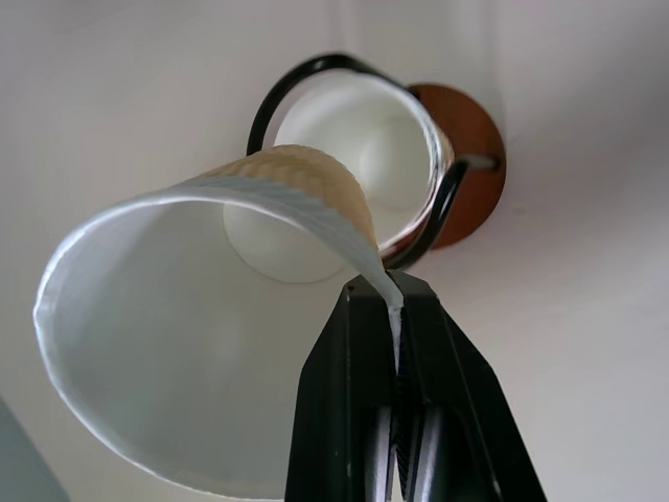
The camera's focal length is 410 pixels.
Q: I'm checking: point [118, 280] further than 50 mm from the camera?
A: Yes.
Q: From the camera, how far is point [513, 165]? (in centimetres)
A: I'd say 24.2 cm.
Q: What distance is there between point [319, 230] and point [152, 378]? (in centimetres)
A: Around 6.6 cm, point to point.
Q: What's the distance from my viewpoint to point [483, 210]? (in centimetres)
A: Depth: 23.9 cm.
